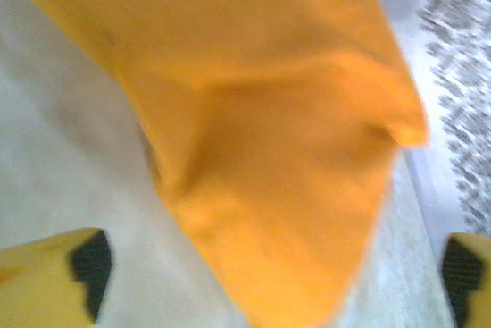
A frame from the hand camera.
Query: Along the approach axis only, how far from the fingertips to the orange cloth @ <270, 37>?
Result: Still 0.09 m.
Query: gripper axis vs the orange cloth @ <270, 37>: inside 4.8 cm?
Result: Yes.
